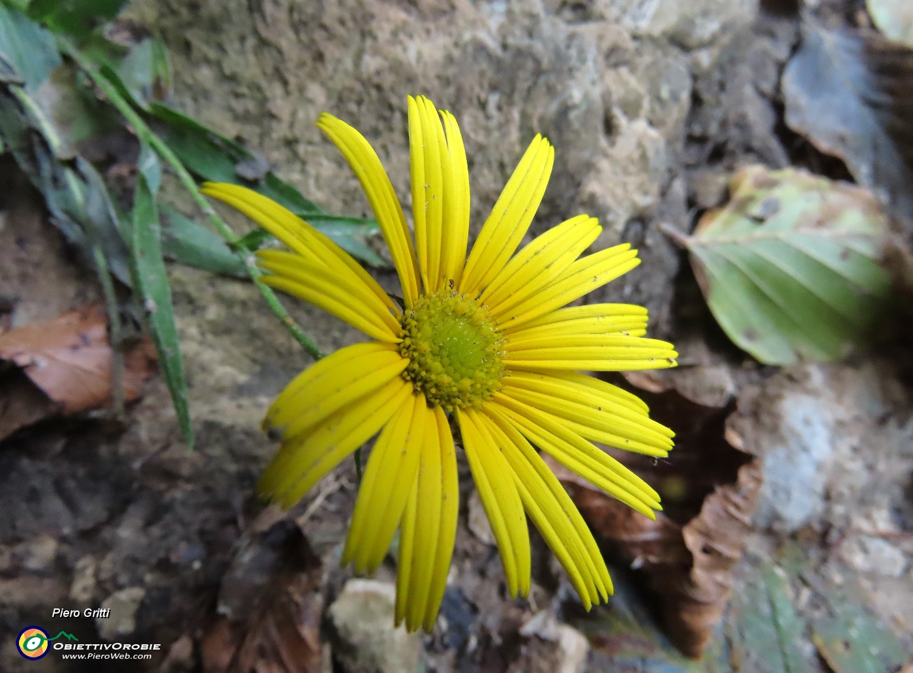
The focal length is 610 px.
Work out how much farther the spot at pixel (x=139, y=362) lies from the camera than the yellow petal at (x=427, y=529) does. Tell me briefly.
Around 27 mm deeper.
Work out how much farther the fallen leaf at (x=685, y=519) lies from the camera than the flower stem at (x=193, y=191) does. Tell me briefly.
Around 21 mm deeper.
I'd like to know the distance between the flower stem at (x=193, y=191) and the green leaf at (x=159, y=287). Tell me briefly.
Approximately 12 mm.
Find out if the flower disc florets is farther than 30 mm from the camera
yep
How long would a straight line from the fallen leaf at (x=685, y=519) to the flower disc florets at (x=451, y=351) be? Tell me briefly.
About 51 mm.
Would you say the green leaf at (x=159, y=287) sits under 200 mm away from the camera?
yep
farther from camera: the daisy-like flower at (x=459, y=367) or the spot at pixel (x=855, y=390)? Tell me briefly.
Looks like the spot at pixel (x=855, y=390).
